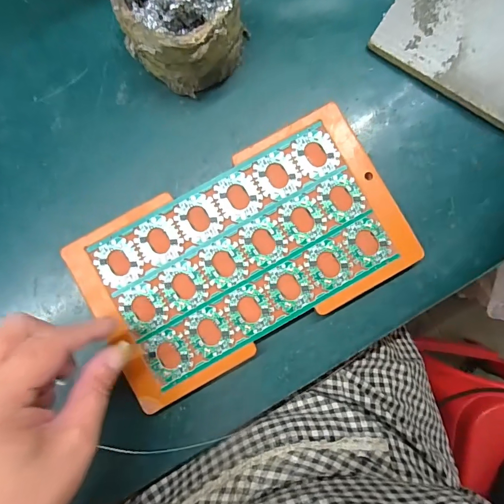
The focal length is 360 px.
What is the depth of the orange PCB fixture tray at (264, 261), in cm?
26.9
